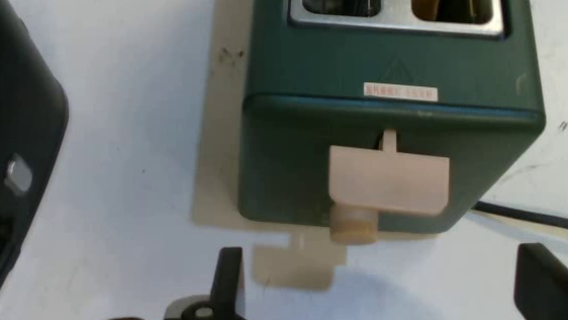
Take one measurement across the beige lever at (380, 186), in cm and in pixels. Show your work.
Physical span ≈ 4.8 cm
Endpoints: (330, 189), (448, 184)
Span in the image = √((448 − 330)² + (189 − 184)²) = 118 px
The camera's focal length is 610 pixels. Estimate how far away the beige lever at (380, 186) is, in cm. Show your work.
Depth = focal length × physical span / span in the image = 610 × 4.8 / 118 = 24.8 cm
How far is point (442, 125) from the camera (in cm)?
25.2
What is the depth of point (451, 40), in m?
0.26
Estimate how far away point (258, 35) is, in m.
0.27
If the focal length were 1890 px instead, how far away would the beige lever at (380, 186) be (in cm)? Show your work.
Depth = focal length × physical span / span in the image = 1890 × 4.8 / 118 = 76.9 cm
